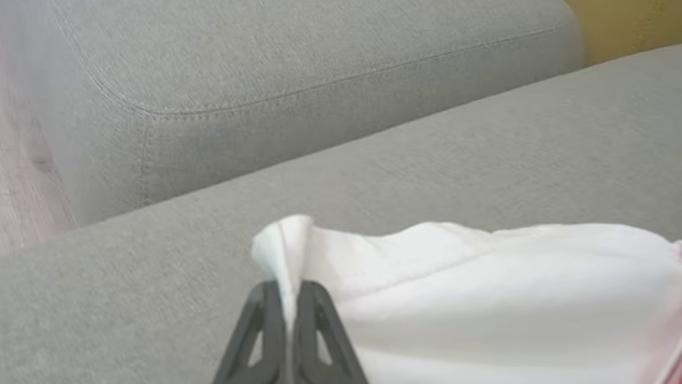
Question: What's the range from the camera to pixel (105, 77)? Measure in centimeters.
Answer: 42.4 cm

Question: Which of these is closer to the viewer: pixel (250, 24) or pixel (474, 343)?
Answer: pixel (474, 343)

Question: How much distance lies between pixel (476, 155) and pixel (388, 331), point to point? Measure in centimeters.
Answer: 22.0 cm

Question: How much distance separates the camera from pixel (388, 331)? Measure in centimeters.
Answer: 13.1 cm

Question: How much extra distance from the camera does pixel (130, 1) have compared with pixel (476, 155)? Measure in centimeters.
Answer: 14.6 cm

